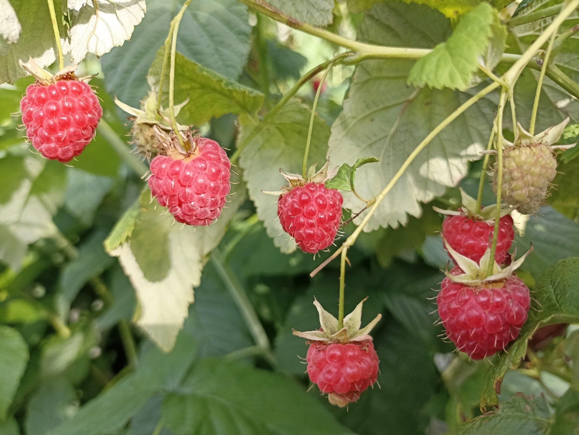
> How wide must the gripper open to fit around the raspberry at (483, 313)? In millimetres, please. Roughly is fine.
19 mm
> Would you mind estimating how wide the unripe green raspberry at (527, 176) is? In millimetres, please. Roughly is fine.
15 mm
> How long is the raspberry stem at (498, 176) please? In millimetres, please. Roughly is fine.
40 mm
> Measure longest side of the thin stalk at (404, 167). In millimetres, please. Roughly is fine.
83 mm
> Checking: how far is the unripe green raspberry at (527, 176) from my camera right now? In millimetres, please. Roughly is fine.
157 mm
